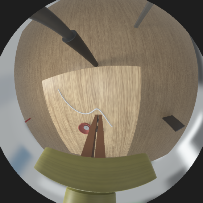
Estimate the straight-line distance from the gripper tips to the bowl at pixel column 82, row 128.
29.0 cm
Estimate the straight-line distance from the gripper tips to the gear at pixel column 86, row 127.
26.5 cm
